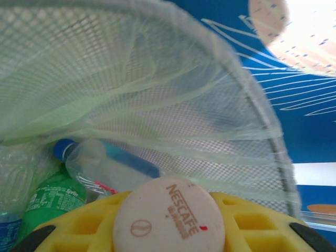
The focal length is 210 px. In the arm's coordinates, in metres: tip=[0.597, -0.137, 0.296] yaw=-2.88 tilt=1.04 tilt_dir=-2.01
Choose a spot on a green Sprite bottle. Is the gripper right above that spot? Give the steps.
Green Sprite bottle: pixel (53, 200)
Spot straight below the gripper: (32, 192)
Offset right in the picture ~ 0.015 m
Offset up in the picture ~ -0.009 m
Picture right, in the arm's axes = (cos(yaw), sin(yaw)) = (cos(-2.88), sin(-2.88)) = (-0.966, -0.259)
Picture up, in the arm's axes = (-sin(yaw), cos(yaw)) = (0.259, -0.966)
Move = offset right * picture right + offset up * picture up = 0.015 * (-0.966, -0.259) + (-0.009) * (0.259, -0.966) = (-0.017, 0.005) m
Target = tip + move = (0.597, -0.137) + (-0.017, 0.005) = (0.580, -0.132) m
Distance to move = sqrt((-0.017)**2 + 0.005**2) = 0.018 m
Lined up (within 0.02 m)? 0.018 < 0.02, so yes
